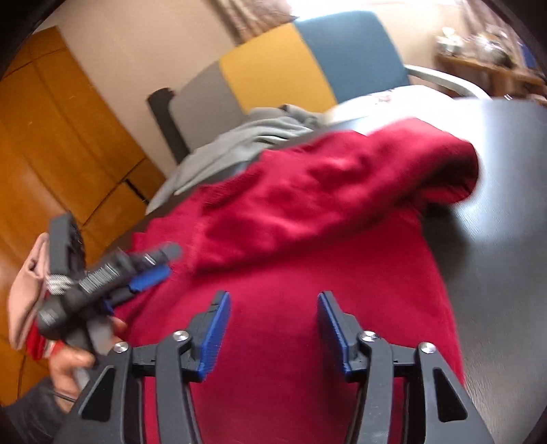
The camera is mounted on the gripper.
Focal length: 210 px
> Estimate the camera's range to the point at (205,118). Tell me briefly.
858 millimetres, roughly.
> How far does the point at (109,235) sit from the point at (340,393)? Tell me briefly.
About 1303 millimetres.
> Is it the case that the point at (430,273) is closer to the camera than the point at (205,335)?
nope
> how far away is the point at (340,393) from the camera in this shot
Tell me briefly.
About 87 millimetres.
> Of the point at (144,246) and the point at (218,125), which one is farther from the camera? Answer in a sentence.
My answer is the point at (218,125).
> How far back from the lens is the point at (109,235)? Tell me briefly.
Around 942 millimetres.
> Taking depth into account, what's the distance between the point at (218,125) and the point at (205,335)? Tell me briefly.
Roughly 1006 millimetres in a straight line.
